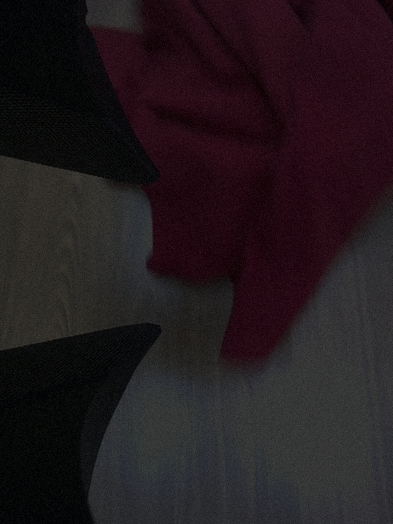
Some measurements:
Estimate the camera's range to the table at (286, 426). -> roughly 0.172m
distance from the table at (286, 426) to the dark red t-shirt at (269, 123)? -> roughly 0.187m
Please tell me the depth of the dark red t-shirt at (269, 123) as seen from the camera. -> roughly 0.216m
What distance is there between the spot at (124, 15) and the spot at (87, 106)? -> roughly 0.259m
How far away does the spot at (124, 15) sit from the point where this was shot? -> roughly 0.271m
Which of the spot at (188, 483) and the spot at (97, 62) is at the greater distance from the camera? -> the spot at (188, 483)
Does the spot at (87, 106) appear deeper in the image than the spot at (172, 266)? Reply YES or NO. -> NO
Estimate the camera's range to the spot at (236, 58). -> roughly 0.230m
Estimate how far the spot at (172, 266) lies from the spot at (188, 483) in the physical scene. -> roughly 0.124m
